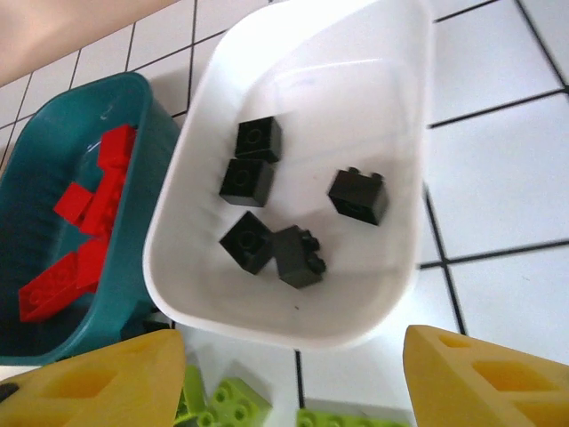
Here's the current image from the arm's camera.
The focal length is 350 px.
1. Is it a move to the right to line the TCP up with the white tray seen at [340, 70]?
yep
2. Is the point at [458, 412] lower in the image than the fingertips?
Yep.
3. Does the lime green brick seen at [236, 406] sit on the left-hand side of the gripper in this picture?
yep
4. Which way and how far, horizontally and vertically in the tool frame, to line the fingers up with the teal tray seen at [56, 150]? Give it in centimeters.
Aligning the claw with the teal tray seen at [56, 150] in the gripper frame takes 24.0 centimeters to the left and 2.7 centimeters down.
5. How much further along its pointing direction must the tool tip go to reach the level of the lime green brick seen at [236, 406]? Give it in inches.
Looks like 2.6 inches.
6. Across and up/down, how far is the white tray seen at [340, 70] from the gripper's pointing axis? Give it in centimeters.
Move 4.5 centimeters to the right and 5.1 centimeters up.
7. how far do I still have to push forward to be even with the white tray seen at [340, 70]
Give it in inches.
Something like 9.9 inches.
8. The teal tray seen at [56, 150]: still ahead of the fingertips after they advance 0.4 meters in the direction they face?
nope
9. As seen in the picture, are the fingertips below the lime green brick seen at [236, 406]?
Nope.
